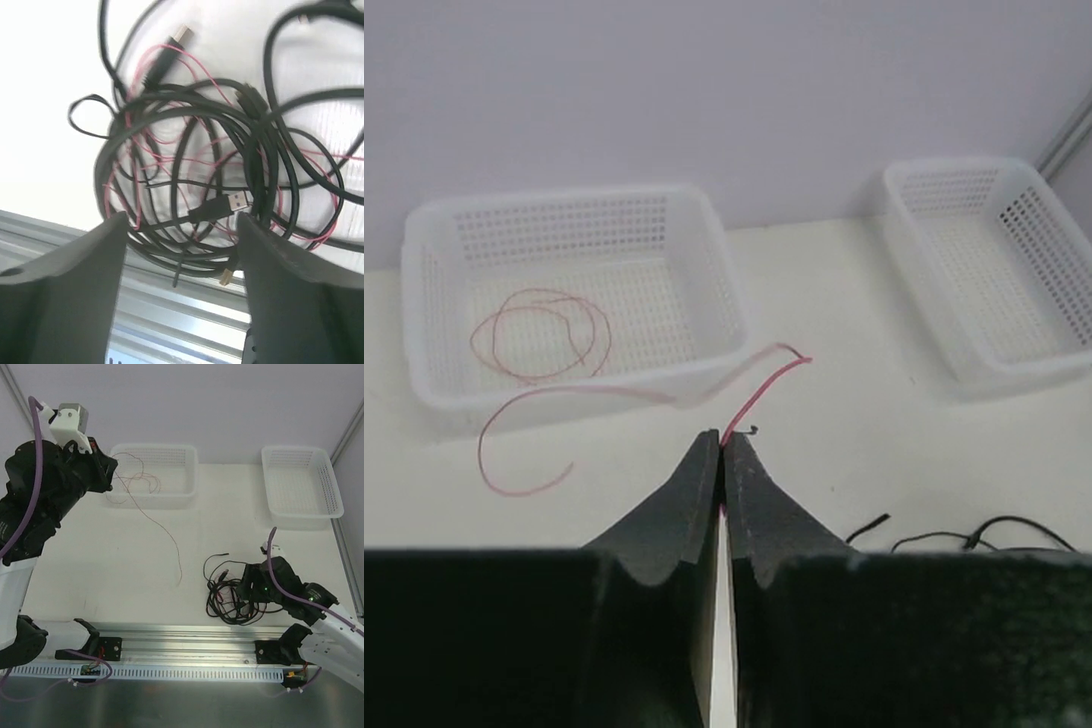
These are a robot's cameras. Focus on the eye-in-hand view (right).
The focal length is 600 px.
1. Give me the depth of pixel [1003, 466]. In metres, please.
0.740 metres.
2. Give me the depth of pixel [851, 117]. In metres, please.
0.748 metres.
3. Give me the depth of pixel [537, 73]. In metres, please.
0.578 metres.
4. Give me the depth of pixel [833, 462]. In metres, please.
0.703 metres.
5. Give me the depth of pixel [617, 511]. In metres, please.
0.629 metres.
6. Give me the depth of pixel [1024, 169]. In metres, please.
0.898 metres.
